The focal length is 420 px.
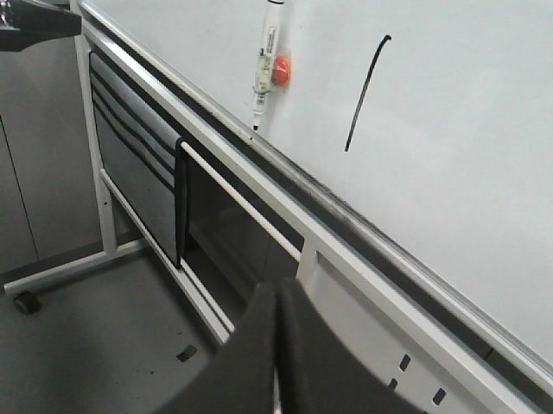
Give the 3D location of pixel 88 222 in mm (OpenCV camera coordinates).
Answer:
(-547, 71, 1218)

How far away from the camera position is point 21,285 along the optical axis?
1.19 metres

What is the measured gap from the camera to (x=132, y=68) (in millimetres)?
704

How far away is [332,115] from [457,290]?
0.18 metres

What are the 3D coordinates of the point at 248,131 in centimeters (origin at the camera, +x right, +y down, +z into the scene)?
(-3.6, -7.7, 49.0)

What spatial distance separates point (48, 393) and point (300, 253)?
0.90 meters

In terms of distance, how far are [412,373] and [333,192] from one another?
18.4cm

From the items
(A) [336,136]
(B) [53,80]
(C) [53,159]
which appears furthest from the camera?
(C) [53,159]

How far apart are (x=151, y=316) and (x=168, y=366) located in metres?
0.17

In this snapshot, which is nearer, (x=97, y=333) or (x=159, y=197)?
(x=159, y=197)

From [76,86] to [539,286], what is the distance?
0.98 metres

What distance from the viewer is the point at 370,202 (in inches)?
14.50

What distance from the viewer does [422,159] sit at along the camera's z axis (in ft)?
1.03

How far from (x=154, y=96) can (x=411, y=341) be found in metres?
0.52

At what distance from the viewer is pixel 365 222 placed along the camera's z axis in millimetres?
379

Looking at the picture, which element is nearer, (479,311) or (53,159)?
(479,311)

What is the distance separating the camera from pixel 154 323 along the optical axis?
124.0cm

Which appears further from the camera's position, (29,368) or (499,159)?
(29,368)

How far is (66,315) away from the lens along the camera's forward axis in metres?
1.22

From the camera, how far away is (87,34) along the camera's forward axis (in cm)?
84.3

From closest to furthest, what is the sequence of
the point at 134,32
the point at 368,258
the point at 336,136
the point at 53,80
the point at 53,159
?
the point at 336,136 → the point at 368,258 → the point at 134,32 → the point at 53,80 → the point at 53,159

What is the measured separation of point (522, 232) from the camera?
0.888 ft

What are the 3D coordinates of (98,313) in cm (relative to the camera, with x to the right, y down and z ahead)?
(-52.8, 33.5, 123.8)
